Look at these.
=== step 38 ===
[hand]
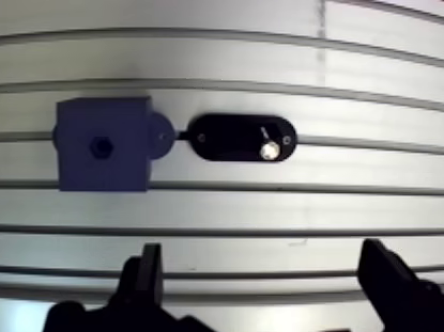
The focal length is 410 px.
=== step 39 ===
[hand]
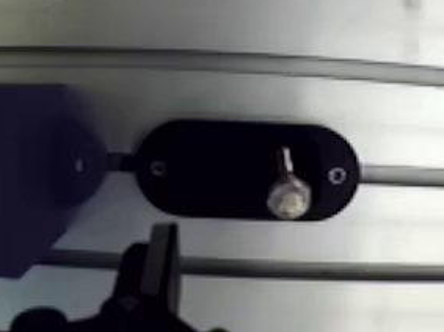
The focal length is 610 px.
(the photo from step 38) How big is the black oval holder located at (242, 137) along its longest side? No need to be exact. Roughly 5in.
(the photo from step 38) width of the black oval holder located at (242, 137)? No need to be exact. I'd put it at 2in.
